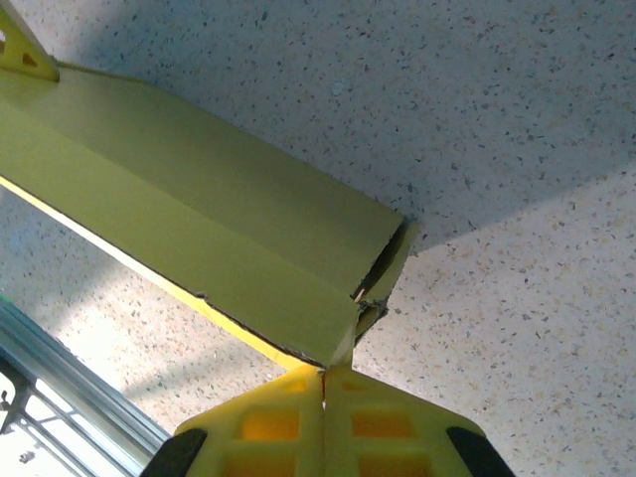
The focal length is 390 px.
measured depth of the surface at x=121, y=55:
10.5 in
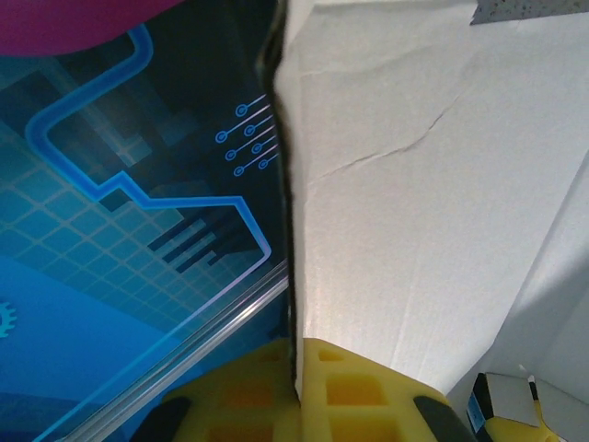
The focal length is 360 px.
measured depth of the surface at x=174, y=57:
14.4 in
